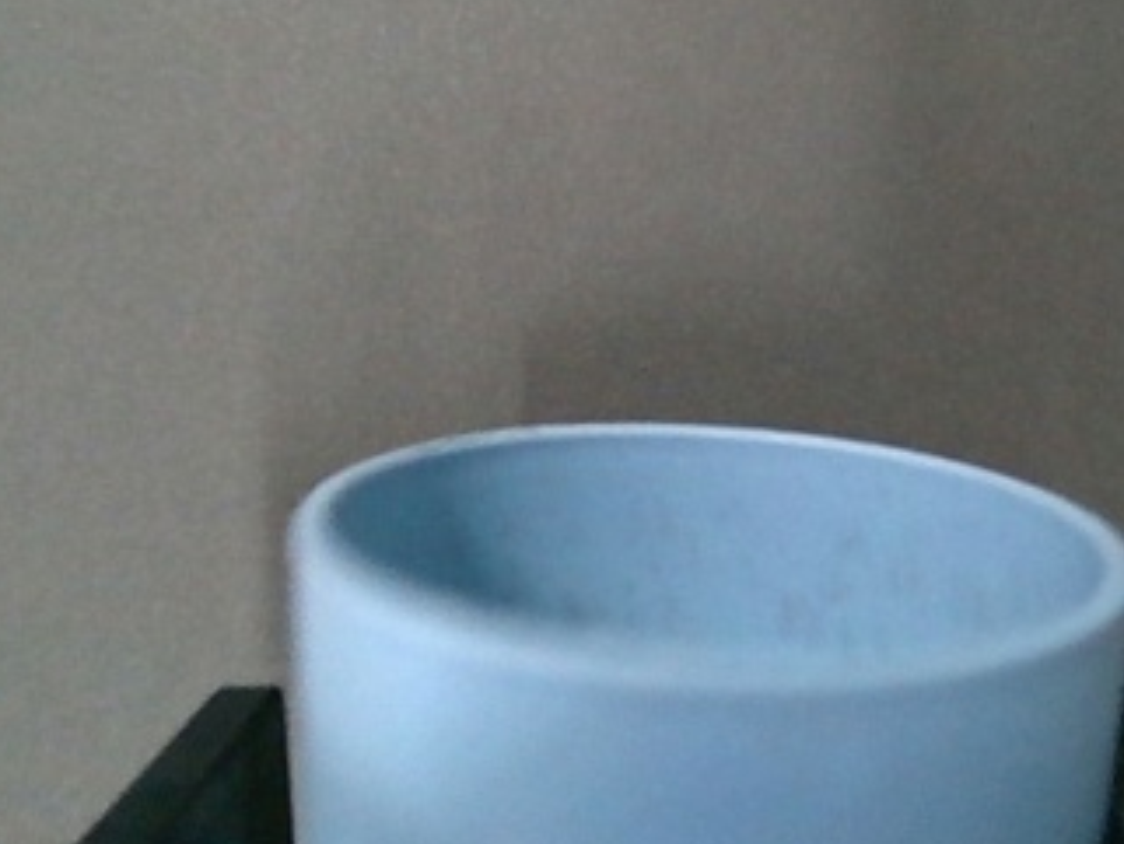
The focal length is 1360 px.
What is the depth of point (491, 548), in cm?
15.5
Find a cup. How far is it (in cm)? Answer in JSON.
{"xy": [709, 733], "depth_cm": 10.2}
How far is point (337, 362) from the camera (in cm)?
17.3
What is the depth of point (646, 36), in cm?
17.7
